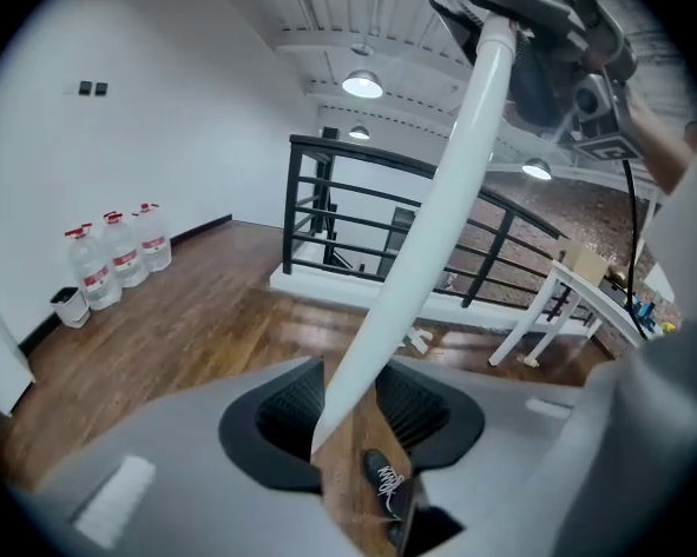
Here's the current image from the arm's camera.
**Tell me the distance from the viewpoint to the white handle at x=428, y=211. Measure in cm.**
9 centimeters

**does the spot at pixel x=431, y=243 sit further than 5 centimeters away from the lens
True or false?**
true

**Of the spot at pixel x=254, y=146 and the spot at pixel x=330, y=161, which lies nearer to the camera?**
the spot at pixel x=330, y=161

